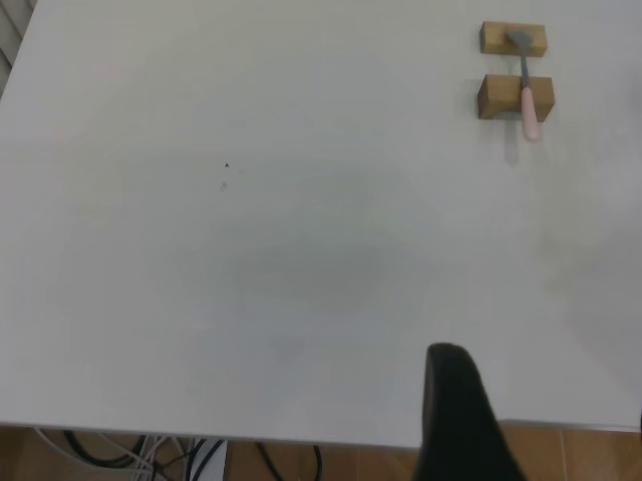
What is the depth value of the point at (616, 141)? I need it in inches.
22.5
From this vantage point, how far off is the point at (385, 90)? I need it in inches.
23.2
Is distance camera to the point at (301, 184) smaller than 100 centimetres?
Yep.
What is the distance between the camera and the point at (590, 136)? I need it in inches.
22.6
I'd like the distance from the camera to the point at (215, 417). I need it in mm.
455
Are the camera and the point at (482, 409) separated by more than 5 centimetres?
Yep.
